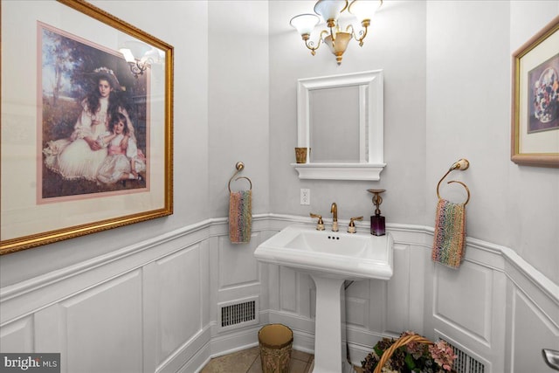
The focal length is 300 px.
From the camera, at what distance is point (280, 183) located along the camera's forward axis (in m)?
2.20

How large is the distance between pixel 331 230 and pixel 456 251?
74 cm

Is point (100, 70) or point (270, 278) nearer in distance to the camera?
point (100, 70)

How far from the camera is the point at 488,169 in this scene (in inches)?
58.3

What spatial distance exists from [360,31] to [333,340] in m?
1.86

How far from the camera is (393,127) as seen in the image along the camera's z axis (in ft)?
6.19

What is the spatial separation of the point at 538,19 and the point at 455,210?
866 millimetres

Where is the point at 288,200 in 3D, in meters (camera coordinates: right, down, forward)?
(0.07, 0.10, 2.18)

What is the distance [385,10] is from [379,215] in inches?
50.5

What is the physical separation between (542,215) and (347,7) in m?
1.58

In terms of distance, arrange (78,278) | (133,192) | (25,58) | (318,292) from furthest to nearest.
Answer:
(318,292), (133,192), (78,278), (25,58)

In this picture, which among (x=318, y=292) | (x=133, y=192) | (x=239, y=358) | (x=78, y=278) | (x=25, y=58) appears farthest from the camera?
(x=239, y=358)

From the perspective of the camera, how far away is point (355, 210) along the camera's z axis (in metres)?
2.01

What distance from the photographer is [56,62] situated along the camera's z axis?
1.07m

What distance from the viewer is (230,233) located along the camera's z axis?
2016 mm

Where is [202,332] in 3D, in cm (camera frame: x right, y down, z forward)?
(-51, 96, 198)

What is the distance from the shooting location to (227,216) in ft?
6.92

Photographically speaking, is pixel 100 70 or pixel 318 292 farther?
pixel 318 292

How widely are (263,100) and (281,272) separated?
127 cm

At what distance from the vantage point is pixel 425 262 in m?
1.83

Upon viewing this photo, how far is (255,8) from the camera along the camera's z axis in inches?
83.8

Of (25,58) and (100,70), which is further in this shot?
(100,70)

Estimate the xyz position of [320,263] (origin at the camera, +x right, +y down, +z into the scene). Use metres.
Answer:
(0.20, 0.38, 1.46)
